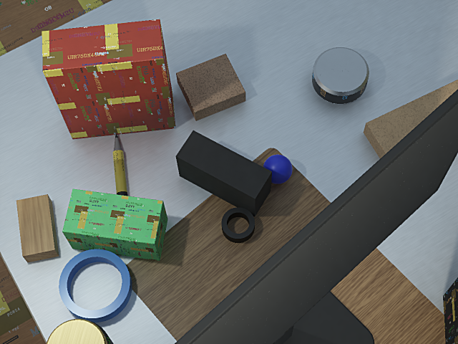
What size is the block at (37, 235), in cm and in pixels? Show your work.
Real size ≈ 9.0 cm
Edge pixels: (33, 197), (41, 259)
Apparent size = sqrt((41 - 33)^2 + (259 - 197)^2) = 63 px
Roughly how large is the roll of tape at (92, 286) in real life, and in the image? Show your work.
Real size ≈ 9.7 cm
Edge pixels: (64, 304), (126, 267)
Apparent size = sqrt((126 - 64)^2 + (304 - 267)^2) = 72 px
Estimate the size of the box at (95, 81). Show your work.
Real size ≈ 16.1 cm
Edge pixels: (49, 86), (169, 73)
Apparent size = sqrt((169 - 49)^2 + (86 - 73)^2) = 121 px
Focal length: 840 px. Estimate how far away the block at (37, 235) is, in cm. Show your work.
Distance = focal length * real size / apparent size = 840 * 9.0 / 63 = 120.0 cm
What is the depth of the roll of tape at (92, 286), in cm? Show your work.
Distance = focal length * real size / apparent size = 840 * 9.7 / 72 = 113.2 cm
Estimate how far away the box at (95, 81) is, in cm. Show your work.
Distance = focal length * real size / apparent size = 840 * 16.1 / 121 = 111.8 cm
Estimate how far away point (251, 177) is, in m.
1.162
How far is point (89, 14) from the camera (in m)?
1.361
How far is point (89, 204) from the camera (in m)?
1.147
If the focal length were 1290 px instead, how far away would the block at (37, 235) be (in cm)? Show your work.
Distance = focal length * real size / apparent size = 1290 * 9.0 / 63 = 184.3 cm
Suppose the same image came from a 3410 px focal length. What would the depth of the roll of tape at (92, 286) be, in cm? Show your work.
Distance = focal length * real size / apparent size = 3410 * 9.7 / 72 = 459.4 cm
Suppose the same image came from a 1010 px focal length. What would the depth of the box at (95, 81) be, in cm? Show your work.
Distance = focal length * real size / apparent size = 1010 * 16.1 / 121 = 134.4 cm
